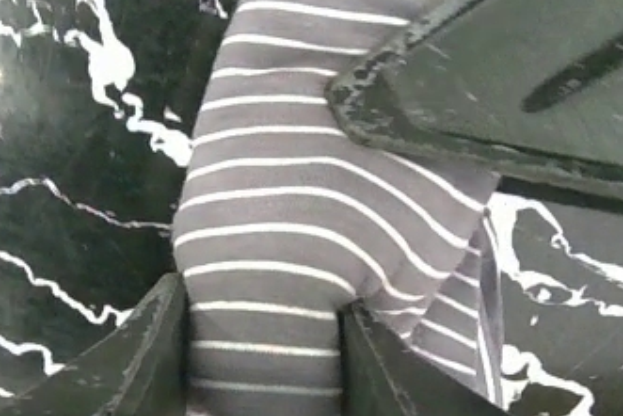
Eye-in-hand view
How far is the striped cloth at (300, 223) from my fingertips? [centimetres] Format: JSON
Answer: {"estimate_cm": 2.5}
